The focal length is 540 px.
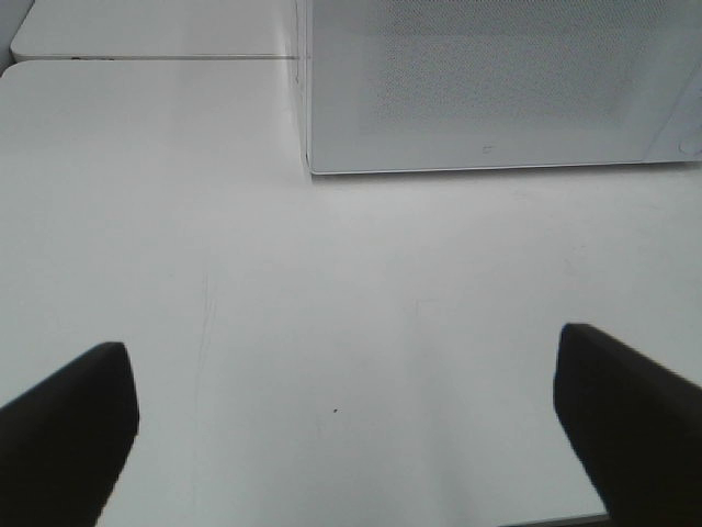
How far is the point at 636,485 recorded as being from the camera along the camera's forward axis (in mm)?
94

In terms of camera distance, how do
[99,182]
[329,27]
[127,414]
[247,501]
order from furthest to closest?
[99,182] > [329,27] > [247,501] > [127,414]

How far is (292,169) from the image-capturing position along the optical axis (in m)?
0.564

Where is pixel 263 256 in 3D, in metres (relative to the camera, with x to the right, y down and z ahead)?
(-0.076, 0.015, 0.482)

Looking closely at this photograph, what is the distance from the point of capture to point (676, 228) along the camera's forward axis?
0.534 m

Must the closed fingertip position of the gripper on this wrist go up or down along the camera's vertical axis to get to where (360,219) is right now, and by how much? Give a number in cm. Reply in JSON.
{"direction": "up", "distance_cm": 5.1}

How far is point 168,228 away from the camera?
1.633 feet

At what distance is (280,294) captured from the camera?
17.87 inches

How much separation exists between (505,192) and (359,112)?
0.587ft

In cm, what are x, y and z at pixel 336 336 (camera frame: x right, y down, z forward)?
(-1.0, 7.7, 42.9)

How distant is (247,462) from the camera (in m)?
0.360

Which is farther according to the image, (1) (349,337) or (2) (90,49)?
(2) (90,49)

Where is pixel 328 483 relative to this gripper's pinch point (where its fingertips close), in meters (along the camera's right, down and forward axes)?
(-0.013, 0.126, 0.233)

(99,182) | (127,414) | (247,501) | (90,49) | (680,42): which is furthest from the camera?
(90,49)

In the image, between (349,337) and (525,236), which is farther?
(525,236)

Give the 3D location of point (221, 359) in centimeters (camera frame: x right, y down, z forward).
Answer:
(-9.7, 9.1, 41.1)

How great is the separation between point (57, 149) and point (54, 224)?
11.2 cm

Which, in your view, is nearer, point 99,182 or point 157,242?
point 157,242

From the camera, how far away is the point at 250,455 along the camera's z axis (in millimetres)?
363

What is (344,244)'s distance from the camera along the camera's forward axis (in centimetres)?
49.7

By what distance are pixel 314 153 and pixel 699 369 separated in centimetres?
36.8

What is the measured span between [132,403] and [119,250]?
1.278 ft

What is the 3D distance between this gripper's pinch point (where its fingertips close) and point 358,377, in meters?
0.294

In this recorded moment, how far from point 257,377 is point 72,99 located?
425 millimetres

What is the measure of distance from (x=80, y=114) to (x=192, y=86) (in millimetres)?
129

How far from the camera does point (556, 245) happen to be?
51.0cm

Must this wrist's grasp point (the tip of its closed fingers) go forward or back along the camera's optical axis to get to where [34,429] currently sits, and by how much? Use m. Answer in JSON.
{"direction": "back", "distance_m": 0.036}
